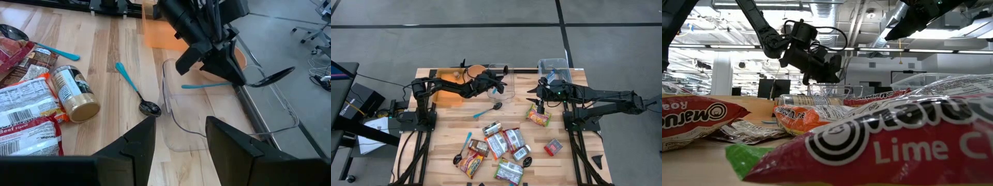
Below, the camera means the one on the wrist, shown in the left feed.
The teal-handled spoon at 268,79 sits 219 mm from the gripper's fingertips.
